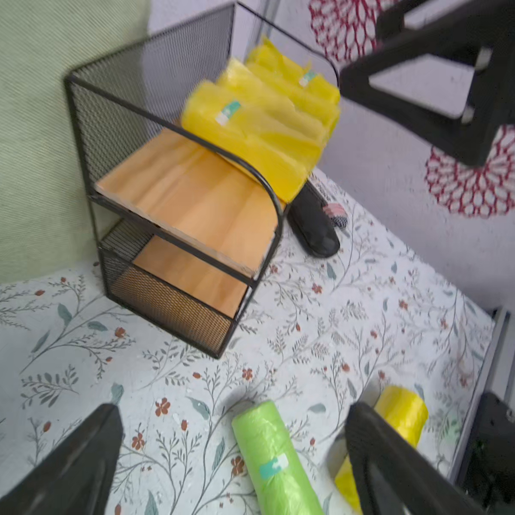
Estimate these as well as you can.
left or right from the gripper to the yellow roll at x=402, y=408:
Right.
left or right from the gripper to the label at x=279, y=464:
Right.
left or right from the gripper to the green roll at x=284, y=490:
Right.
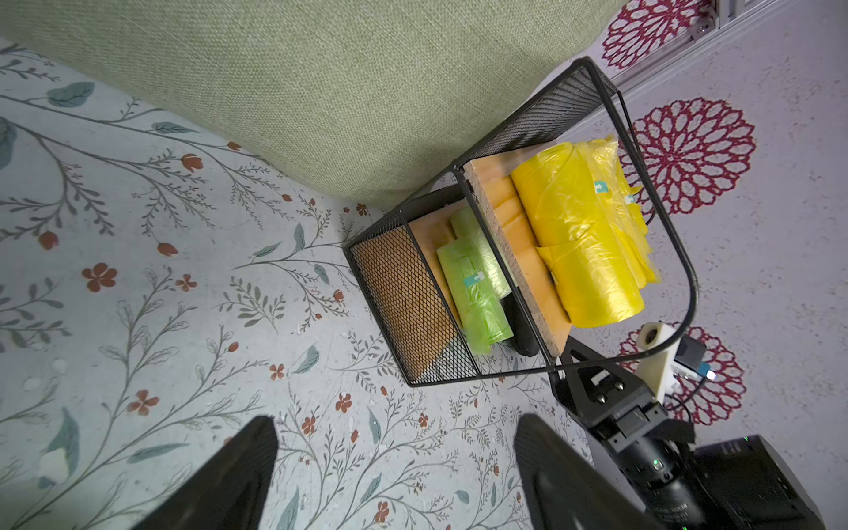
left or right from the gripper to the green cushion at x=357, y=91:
Left.
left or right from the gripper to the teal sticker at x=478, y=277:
Right.
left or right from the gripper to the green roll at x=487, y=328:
Right.
